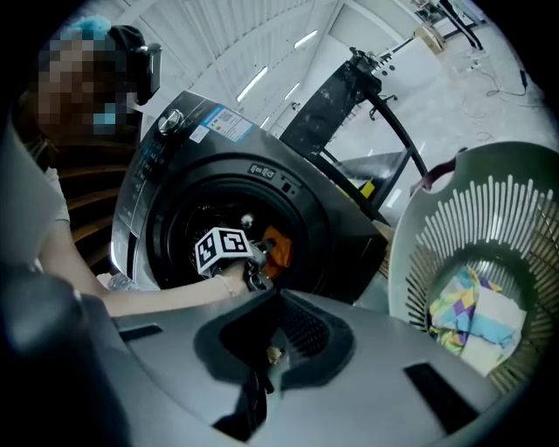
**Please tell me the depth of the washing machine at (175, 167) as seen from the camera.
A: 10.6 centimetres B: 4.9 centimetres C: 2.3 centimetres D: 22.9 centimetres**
D

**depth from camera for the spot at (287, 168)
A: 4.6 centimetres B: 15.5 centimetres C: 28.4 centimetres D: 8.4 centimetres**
C

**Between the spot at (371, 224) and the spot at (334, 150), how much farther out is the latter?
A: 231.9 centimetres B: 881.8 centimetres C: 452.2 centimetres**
A

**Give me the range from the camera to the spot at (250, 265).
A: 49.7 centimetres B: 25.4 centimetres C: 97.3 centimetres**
B

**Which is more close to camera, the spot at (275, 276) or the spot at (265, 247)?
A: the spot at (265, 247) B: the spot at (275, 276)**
A

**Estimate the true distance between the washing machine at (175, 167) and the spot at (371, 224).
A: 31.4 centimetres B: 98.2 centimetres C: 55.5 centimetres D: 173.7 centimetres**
C

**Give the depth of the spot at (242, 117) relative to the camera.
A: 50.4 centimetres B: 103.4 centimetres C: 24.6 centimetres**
C

